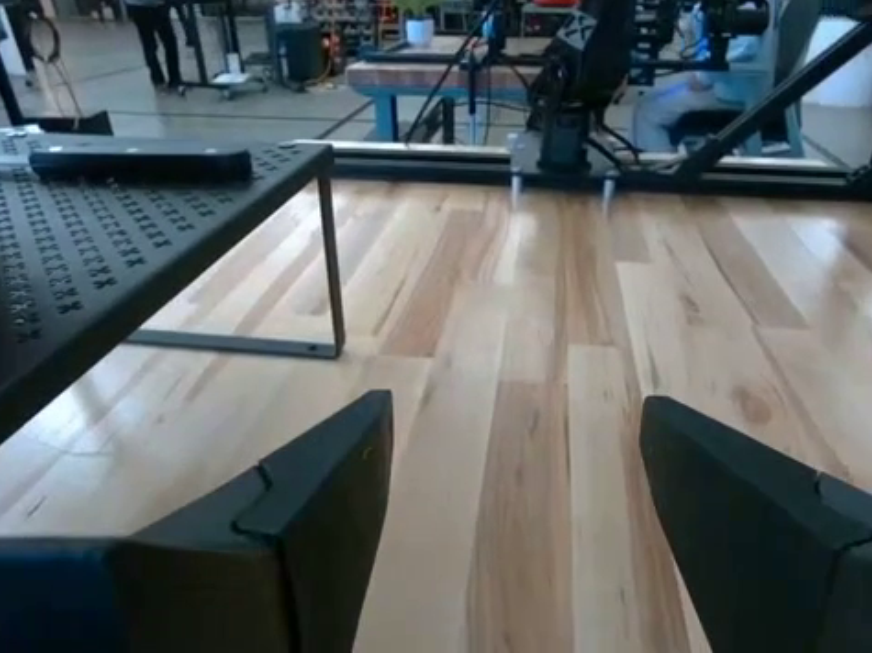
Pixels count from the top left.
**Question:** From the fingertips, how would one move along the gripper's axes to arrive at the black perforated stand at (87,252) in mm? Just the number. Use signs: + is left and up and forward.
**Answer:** 150, 8, 115

